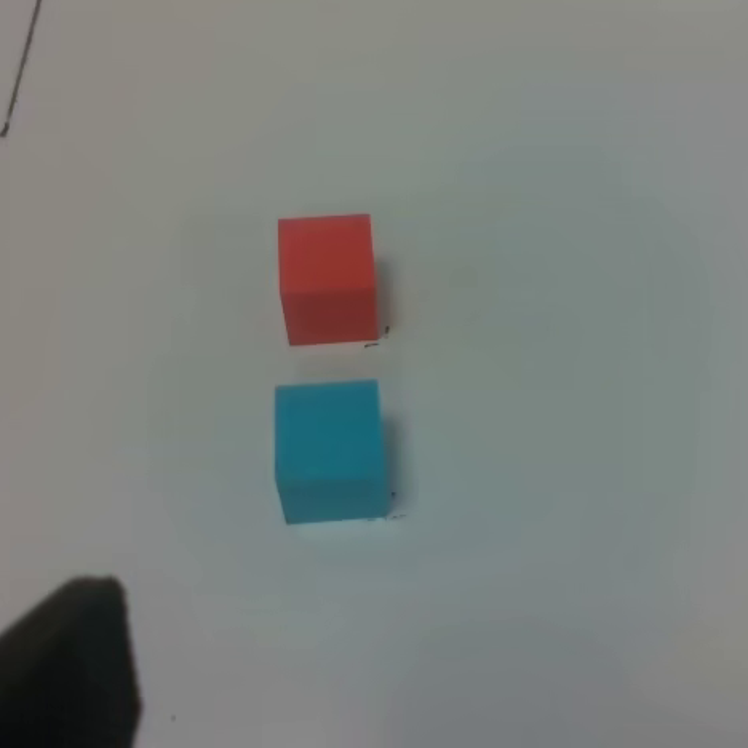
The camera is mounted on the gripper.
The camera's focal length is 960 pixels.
How much is the width of the red block at (328, 277) in mm? A rough figure will do.
41

How far away does the red block at (328, 277) sit from the point where this was shot in mm? A rough figure will do.
402

